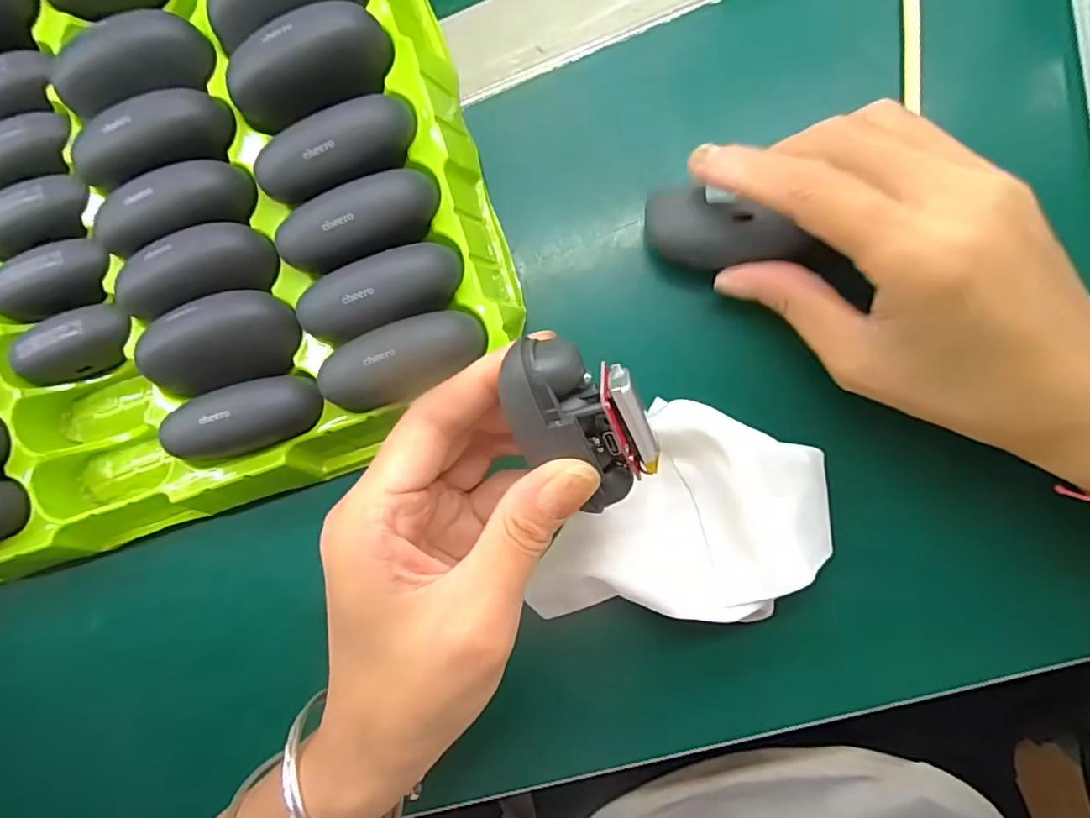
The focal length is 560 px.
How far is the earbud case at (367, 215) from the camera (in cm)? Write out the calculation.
Edge pixels: (277, 249), (440, 193)
True span ≈ 6.7 cm
Span in pixels = √((440 − 277)² + (249 − 193)²) = 172 px
Depth = focal length × true span / span in pixels = 560 × 6.7 / 172 = 21.8 cm
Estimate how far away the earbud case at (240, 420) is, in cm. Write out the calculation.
Edge pixels: (161, 445), (320, 392)
True span ≈ 6.8 cm
Span in pixels = √((320 − 161)² + (445 − 392)²) = 168 px
Depth = focal length × true span / span in pixels = 560 × 6.8 / 168 = 22.7 cm
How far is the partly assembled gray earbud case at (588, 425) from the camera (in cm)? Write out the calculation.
Edge pixels: (527, 336), (598, 512)
True span ≈ 5.9 cm
Span in pixels = √((598 − 527)² + (512 − 336)²) = 190 px
Depth = focal length × true span / span in pixels = 560 × 5.9 / 190 = 17.4 cm
